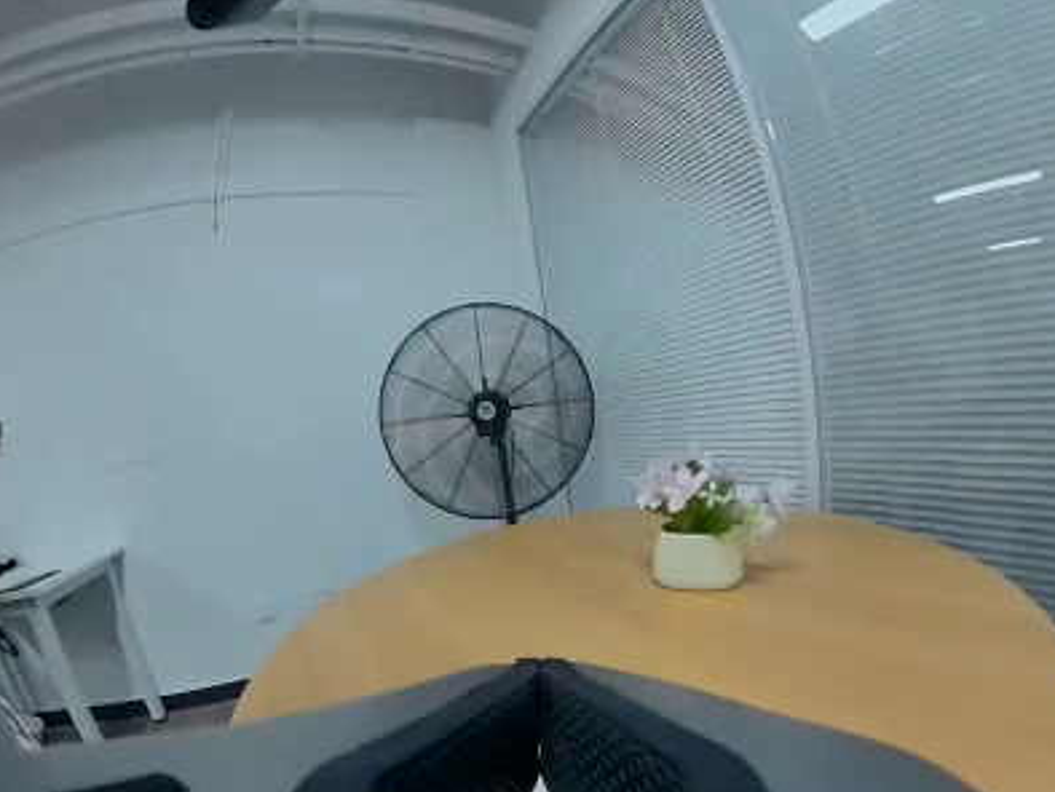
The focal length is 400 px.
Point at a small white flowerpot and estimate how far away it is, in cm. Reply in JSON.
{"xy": [684, 563], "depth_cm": 50.7}
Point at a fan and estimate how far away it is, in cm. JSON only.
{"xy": [488, 391], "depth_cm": 142.3}
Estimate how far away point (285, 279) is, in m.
1.42
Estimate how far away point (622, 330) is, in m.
1.29
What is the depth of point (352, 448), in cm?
155.6
